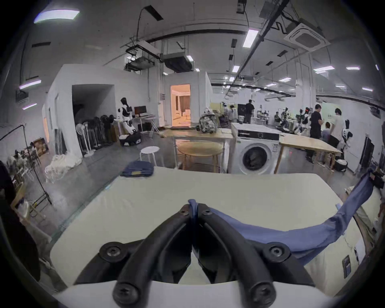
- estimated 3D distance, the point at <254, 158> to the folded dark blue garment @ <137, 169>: 1.4 m
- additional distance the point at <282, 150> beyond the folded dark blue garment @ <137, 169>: 0.4 m
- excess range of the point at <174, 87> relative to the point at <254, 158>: 4.7 m
